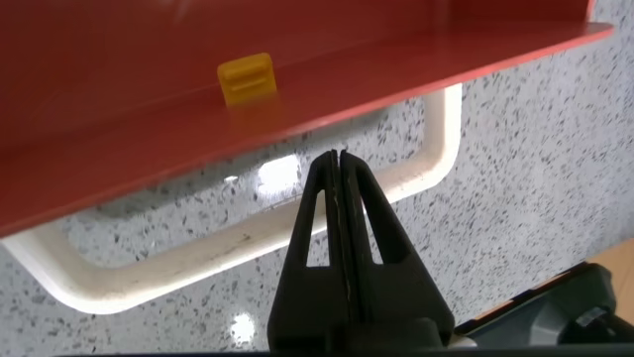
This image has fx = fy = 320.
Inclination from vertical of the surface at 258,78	86 degrees
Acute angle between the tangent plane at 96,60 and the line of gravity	90 degrees
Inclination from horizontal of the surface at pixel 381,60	87 degrees
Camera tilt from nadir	33 degrees
